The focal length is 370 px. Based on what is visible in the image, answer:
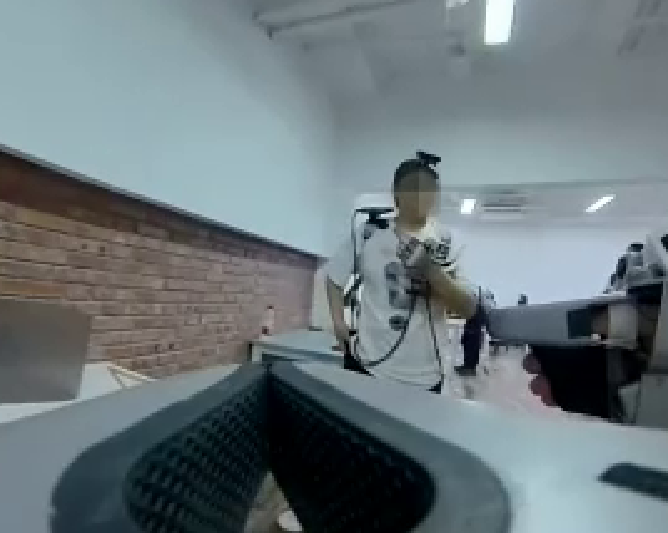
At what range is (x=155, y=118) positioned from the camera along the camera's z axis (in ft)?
4.25

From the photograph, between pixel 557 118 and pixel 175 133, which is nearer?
pixel 175 133

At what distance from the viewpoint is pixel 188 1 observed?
136.9 cm

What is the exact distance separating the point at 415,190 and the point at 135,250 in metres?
1.20

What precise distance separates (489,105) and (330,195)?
1751mm

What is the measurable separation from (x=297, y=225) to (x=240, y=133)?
1.01 m

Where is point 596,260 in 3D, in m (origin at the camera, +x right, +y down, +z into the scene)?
(3.547, 0.046, 4.805)

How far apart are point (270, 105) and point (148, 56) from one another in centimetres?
111.5

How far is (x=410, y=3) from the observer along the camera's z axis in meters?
1.86

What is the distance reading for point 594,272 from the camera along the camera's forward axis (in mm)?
4799

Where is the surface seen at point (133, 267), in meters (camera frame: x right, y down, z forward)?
(-0.827, 0.030, 1.441)

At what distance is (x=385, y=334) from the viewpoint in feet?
5.20

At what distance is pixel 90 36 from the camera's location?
3.055 ft

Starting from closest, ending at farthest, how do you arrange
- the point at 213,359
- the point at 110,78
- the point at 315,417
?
the point at 315,417 → the point at 110,78 → the point at 213,359

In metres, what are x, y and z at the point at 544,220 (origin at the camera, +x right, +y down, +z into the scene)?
(2.881, -0.531, 4.967)

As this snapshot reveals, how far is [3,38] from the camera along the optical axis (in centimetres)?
65.2

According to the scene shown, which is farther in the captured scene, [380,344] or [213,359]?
[213,359]

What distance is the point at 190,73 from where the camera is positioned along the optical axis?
4.799 feet

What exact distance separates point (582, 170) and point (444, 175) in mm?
1251

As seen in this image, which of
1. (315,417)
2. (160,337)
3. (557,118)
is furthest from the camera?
(557,118)

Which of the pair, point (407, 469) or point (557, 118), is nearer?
point (407, 469)

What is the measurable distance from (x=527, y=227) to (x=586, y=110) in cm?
211.2

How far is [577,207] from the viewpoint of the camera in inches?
191.89
